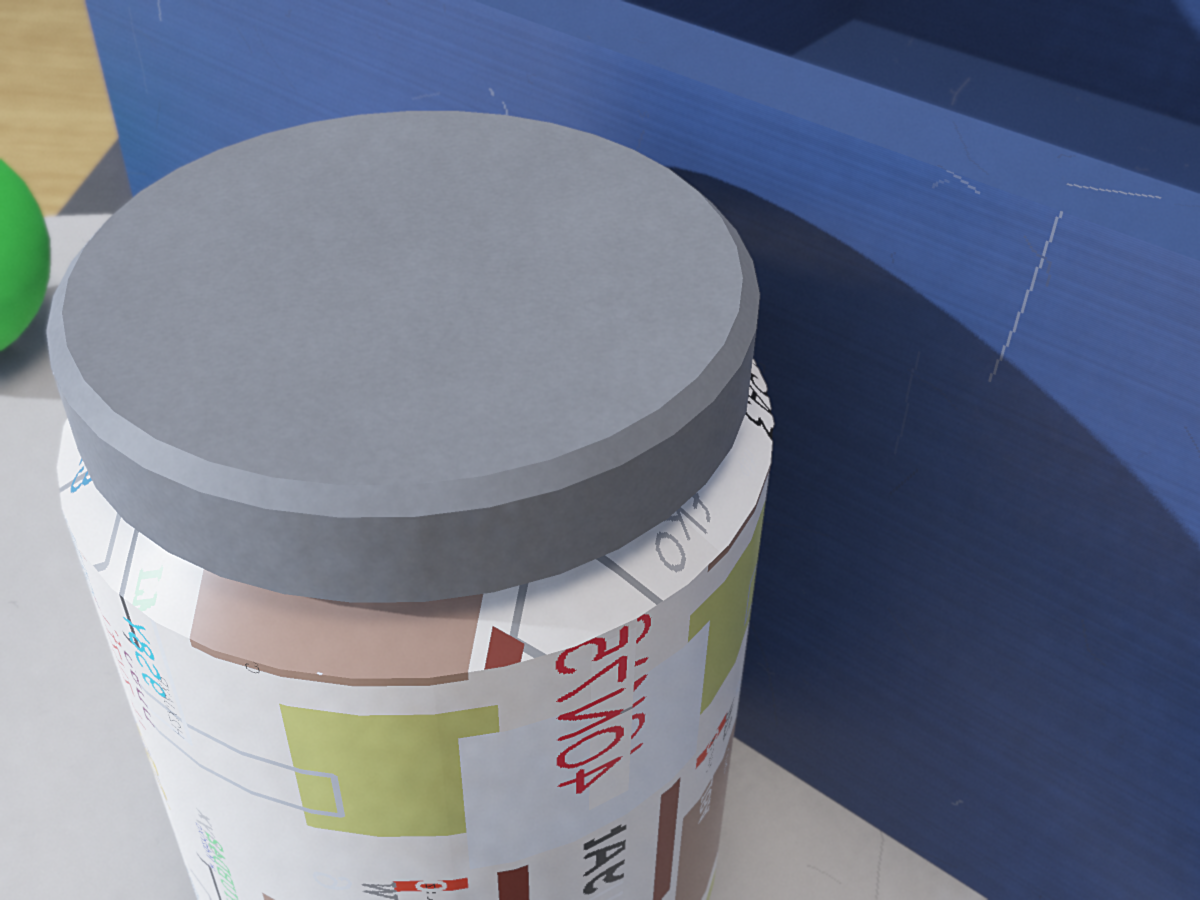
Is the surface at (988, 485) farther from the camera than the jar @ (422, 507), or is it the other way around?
surface at (988, 485)

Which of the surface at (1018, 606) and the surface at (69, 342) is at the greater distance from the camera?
surface at (1018, 606)

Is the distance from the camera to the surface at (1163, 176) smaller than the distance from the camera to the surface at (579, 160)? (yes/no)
no

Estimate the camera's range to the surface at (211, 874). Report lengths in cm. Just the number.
16.6

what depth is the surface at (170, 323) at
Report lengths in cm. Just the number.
13.3

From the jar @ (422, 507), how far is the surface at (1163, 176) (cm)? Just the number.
33.9

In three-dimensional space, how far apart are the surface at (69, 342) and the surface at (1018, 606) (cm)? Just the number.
12.2

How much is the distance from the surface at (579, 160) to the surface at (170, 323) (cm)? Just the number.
5.4

